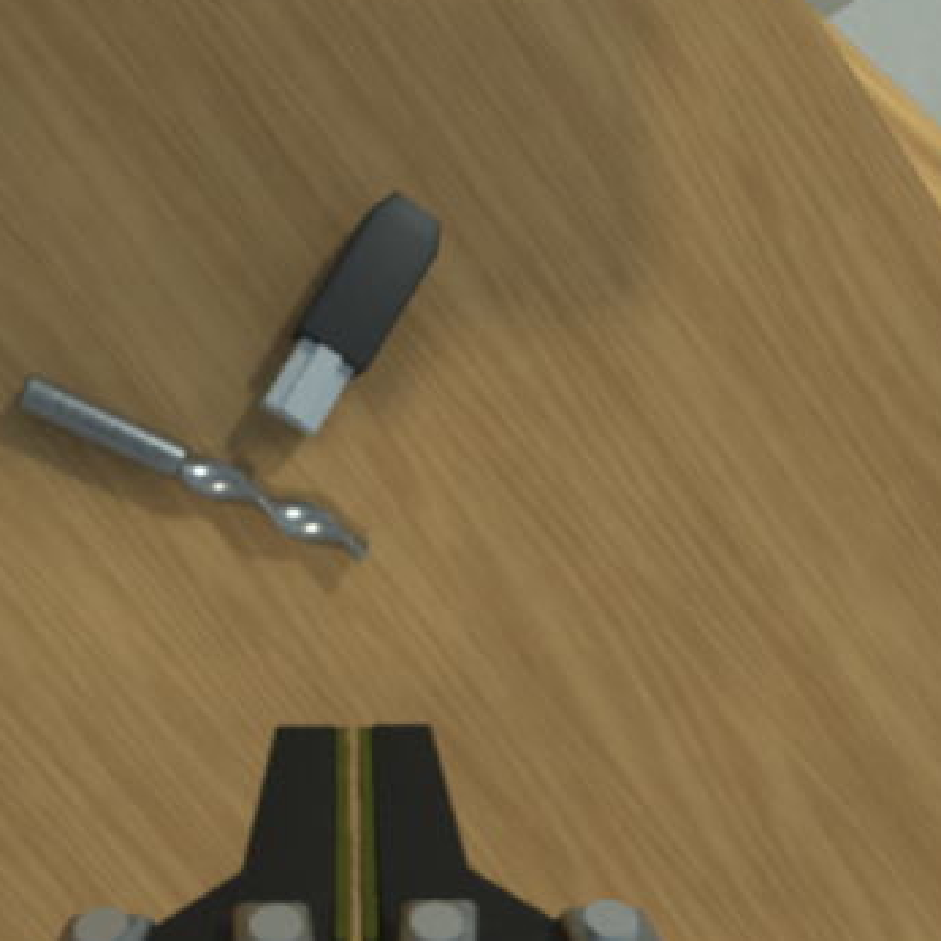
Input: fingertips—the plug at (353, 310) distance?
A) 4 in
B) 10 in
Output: A)
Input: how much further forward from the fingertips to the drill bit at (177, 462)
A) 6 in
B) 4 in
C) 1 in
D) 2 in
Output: B)
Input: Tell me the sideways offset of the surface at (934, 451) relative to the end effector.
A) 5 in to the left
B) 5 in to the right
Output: B)
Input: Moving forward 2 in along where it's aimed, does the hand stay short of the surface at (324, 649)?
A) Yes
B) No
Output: A)
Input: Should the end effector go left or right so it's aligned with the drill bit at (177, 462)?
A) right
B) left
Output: B)
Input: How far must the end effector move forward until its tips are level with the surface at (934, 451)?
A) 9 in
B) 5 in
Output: B)
